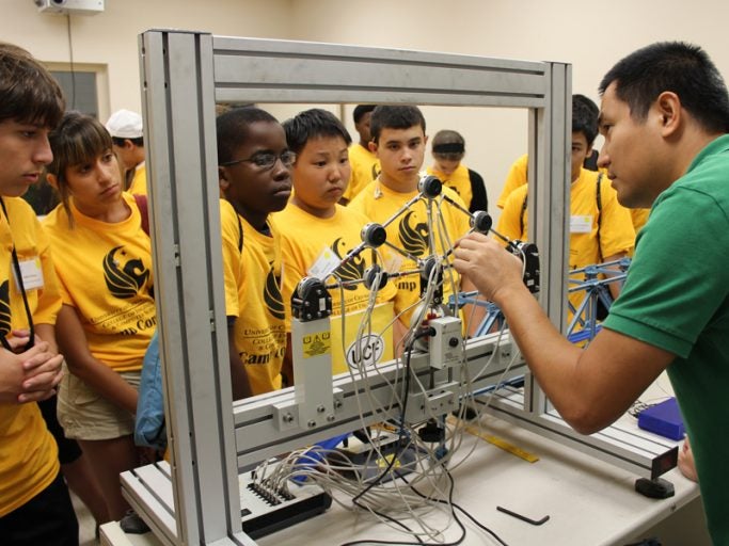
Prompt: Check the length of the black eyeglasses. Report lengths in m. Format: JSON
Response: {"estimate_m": 0.15}

